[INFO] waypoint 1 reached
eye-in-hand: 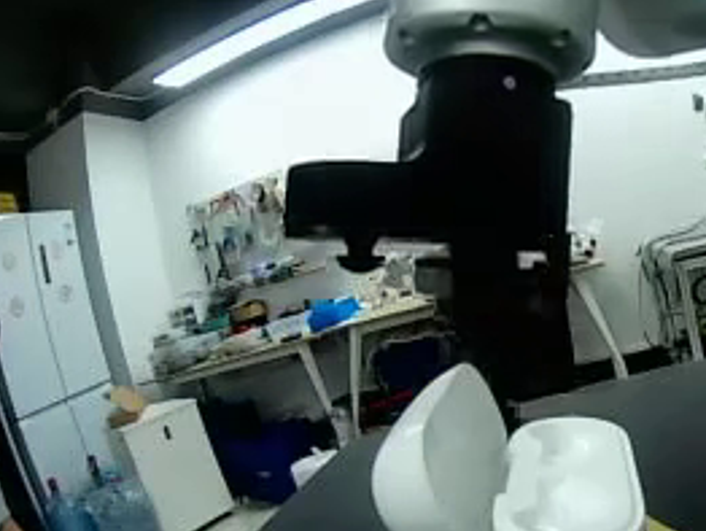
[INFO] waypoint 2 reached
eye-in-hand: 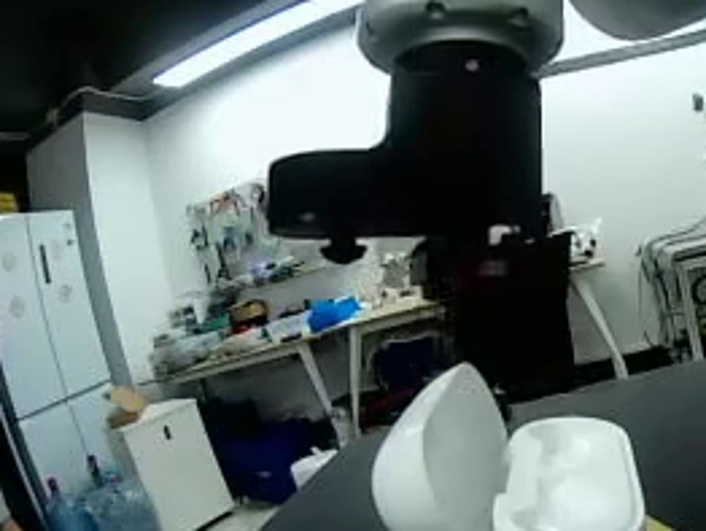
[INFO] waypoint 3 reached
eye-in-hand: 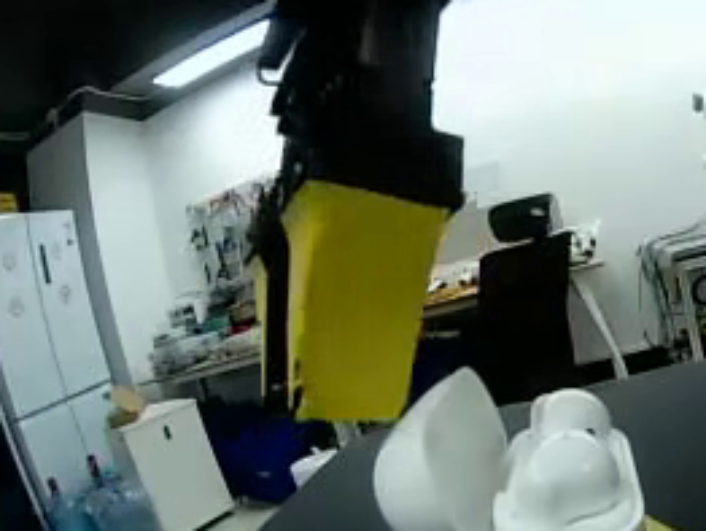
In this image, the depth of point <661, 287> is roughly 2.3m.
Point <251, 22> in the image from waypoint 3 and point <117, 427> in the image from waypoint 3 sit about 2.2m from each other.
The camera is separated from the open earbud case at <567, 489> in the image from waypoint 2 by 0.1m.
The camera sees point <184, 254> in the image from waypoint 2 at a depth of 3.9m.
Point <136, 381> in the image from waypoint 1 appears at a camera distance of 3.4m.
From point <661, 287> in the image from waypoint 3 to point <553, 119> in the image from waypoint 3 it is 1.1m.
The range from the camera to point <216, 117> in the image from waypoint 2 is 3.8m.
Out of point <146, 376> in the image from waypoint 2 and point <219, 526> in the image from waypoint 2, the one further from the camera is point <146, 376> in the image from waypoint 2.
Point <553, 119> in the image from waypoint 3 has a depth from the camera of 2.9m.
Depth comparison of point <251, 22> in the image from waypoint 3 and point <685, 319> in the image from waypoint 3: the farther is point <251, 22> in the image from waypoint 3.
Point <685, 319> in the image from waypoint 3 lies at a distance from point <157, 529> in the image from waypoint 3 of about 2.6m.
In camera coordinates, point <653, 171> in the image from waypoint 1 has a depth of 2.6m.
